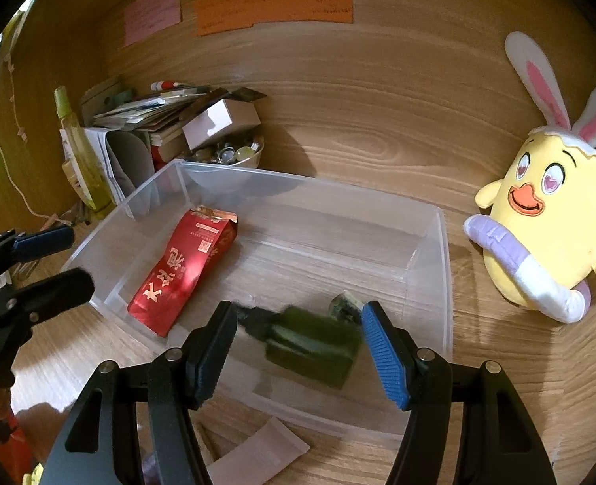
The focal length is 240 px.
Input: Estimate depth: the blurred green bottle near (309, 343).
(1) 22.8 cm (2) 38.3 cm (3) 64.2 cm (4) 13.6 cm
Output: 4
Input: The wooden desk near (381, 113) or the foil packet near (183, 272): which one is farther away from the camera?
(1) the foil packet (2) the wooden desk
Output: 2
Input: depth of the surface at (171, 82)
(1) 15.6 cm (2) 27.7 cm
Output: 2
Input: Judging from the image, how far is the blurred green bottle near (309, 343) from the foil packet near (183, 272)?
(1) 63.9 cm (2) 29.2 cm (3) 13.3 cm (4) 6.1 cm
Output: 3
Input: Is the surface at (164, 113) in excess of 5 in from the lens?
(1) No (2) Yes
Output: 2
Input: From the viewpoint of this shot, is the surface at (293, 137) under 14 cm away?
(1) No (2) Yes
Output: 1
